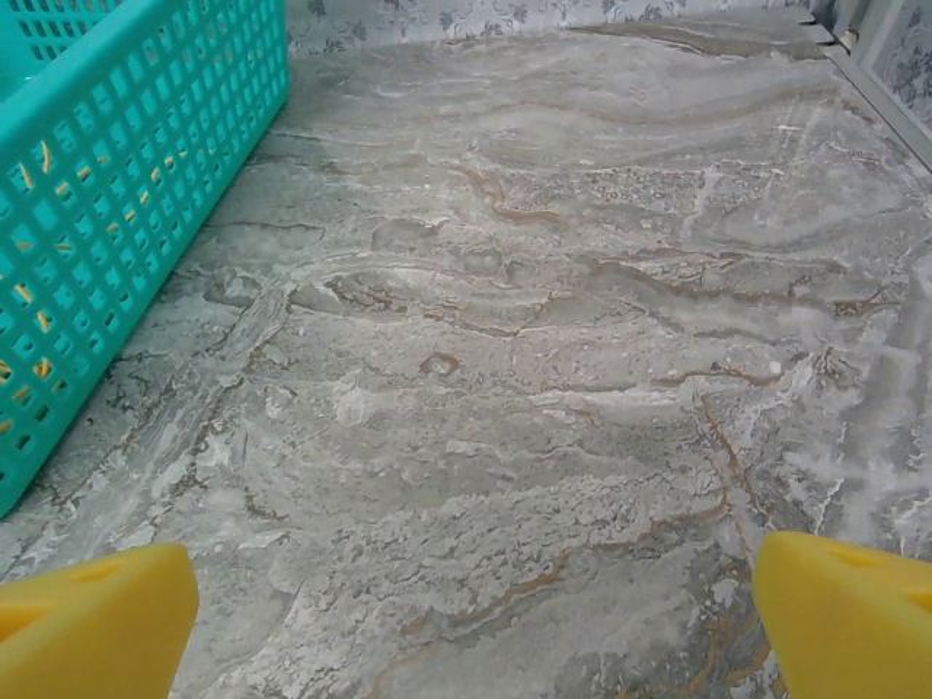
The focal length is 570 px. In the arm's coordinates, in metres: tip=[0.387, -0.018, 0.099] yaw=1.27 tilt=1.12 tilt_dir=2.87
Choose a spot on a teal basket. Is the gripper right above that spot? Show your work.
Teal basket: pixel (137, 102)
Where the gripper would land: (495, 662)
Gap right in the picture ≈ -0.116 m
Gap up in the picture ≈ 0.166 m
Picture right, in the arm's axes = (cos(yaw), sin(yaw)) = (cos(1.27), sin(1.27)) = (0.296, 0.955)
Picture up, in the arm's axes = (-sin(yaw), cos(yaw)) = (-0.955, 0.296)
Move = gap right × picture right + gap up × picture up = -0.116 × (0.296, 0.955) + 0.166 × (-0.955, 0.296) = (-0.193, -0.062) m
Target = tip + move = (0.387, -0.018) + (-0.193, -0.062) = (0.194, -0.080) m
Length of the move = √((-0.193)² + (-0.062)²) = 0.203 m
Lined up (within 0.02 m)? 0.203 ≥ 0.02, so no
